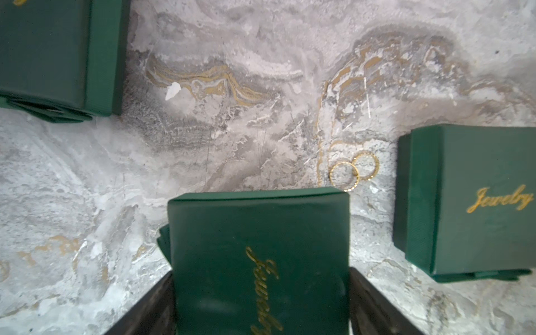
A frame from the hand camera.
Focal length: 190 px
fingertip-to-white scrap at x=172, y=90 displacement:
Left by 5.8 centimetres / up by 7.7 centimetres / forward by 6.9 centimetres
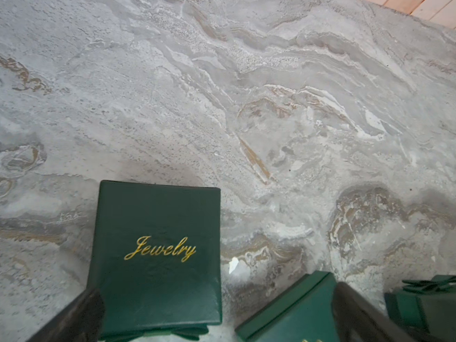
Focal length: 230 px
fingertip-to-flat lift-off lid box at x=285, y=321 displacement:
Right by 4.8 centimetres / down by 7.5 centimetres / forward by 3.5 centimetres
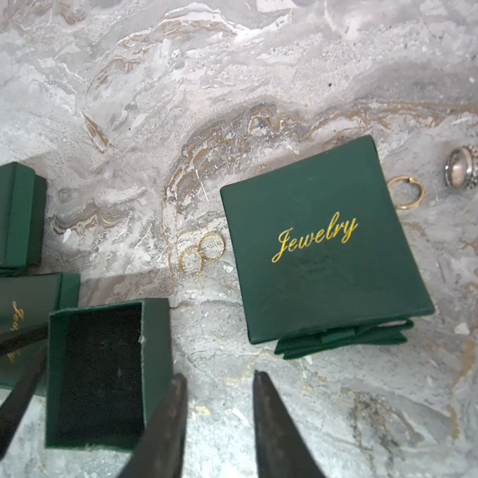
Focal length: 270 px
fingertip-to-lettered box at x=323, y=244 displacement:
Right by 5.1 centimetres / up by 2.3 centimetres / forward by 5.9 centimetres
